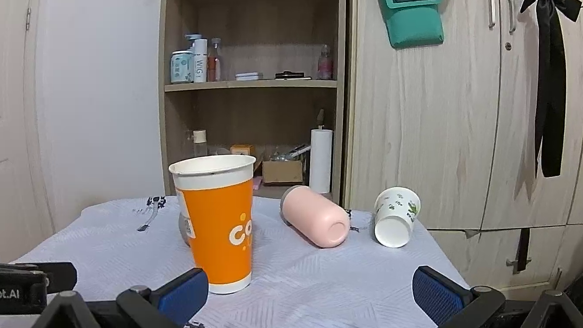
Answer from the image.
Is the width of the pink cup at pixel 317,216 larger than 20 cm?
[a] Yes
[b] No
[b] No

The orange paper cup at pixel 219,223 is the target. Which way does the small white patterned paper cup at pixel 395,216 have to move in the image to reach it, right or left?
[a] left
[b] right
[a] left

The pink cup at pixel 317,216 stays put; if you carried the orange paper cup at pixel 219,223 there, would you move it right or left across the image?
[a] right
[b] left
[a] right

